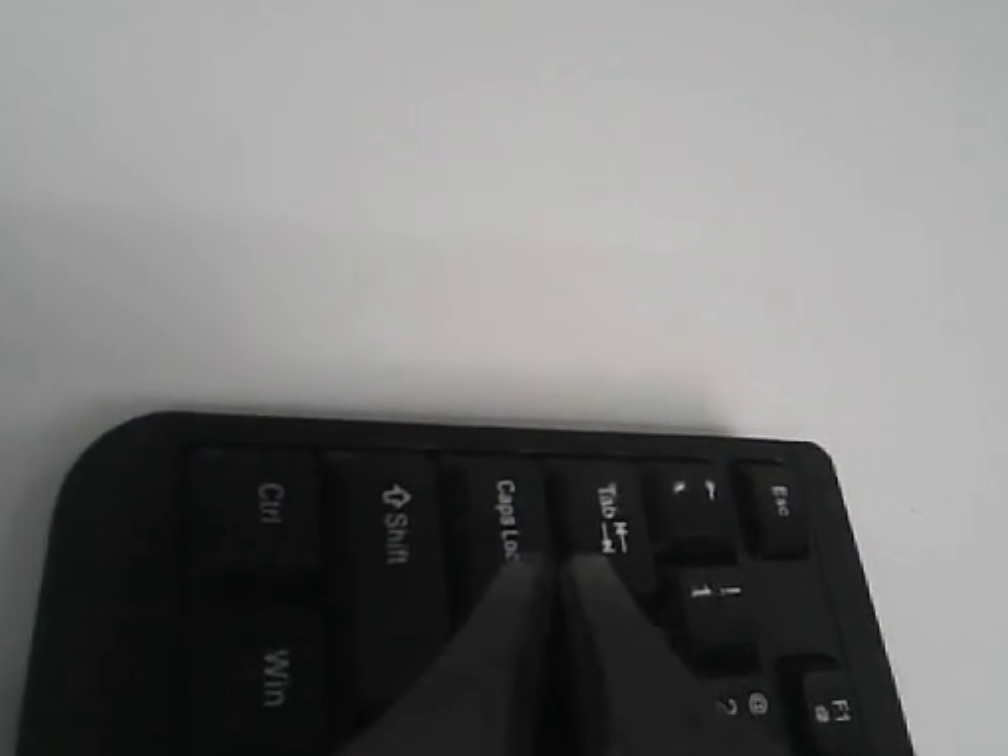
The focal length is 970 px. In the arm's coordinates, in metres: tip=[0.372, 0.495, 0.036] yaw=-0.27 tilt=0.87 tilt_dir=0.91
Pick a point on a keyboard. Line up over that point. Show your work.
Keyboard: pixel (258, 578)
Going straight down, the gripper lands at: (420, 721)
Error right in the picture: about -0.031 m
Error up in the picture: about 0.015 m
Picture right, in the arm's axes = (cos(yaw), sin(yaw)) = (cos(-0.27), sin(-0.27)) = (0.964, -0.267)
Picture up, in the arm's axes = (-sin(yaw), cos(yaw)) = (0.267, 0.964)
Move = error right * picture right + error up * picture up = -0.031 * (0.964, -0.267) + 0.015 * (0.267, 0.964) = (-0.026, 0.023) m
Goal = tip + move = (0.372, 0.495) + (-0.026, 0.023) = (0.346, 0.518) m
Length of the move = sqrt((-0.026)^2 + 0.023^2) = 0.035 m
Lined up to begin with (within 0.02 m)? 0.035 >= 0.02, so no
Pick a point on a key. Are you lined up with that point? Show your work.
Key: pixel (254, 495)
Going straight down, the gripper lands at: (420, 721)
Error right in the picture: about -0.034 m
Error up in the picture: about 0.028 m
Picture right, in the arm's axes = (cos(yaw), sin(yaw)) = (cos(-0.27), sin(-0.27)) = (0.964, -0.267)
Picture up, in the arm's axes = (-sin(yaw), cos(yaw)) = (0.267, 0.964)
Move = error right * picture right + error up * picture up = -0.034 * (0.964, -0.267) + 0.028 * (0.267, 0.964) = (-0.025, 0.036) m
Goal = tip + move = (0.372, 0.495) + (-0.025, 0.036) = (0.347, 0.531) m
Length of the move = sqrt((-0.025)^2 + 0.036^2) = 0.044 m
Lined up (within 0.02 m)? 0.044 >= 0.02, so no
